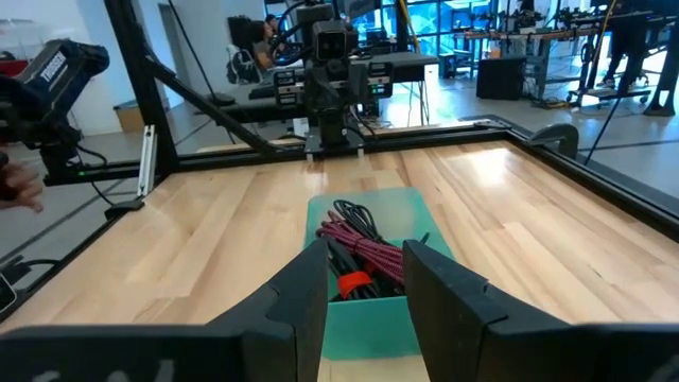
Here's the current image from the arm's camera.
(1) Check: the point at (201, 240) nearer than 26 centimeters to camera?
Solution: No
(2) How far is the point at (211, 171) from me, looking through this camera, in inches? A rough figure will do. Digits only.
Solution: 29
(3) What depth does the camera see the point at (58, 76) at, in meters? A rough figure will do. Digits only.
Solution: 0.73
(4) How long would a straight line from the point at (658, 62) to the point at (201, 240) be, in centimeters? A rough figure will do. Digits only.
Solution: 489
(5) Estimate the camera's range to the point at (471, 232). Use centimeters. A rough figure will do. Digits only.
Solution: 42
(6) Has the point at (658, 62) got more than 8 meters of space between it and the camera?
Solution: No
